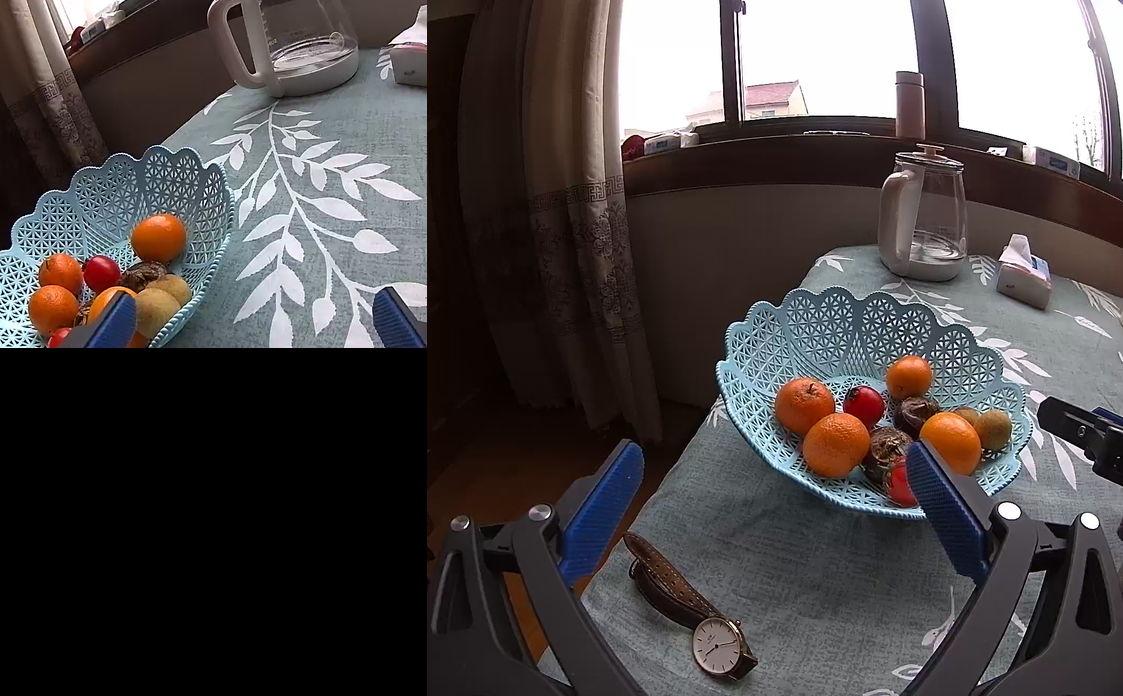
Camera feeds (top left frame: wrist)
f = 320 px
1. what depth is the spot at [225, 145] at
Roughly 347 millimeters.
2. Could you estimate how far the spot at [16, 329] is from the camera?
Roughly 185 millimeters.
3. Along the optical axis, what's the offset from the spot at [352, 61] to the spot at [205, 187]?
Roughly -146 millimeters.
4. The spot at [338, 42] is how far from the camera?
Roughly 370 millimeters.
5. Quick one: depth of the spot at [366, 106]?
Roughly 301 millimeters.
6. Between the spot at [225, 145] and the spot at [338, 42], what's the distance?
Roughly 207 millimeters.
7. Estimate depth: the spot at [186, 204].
Roughly 259 millimeters.
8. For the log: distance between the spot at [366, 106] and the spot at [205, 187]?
Roughly 193 millimeters.
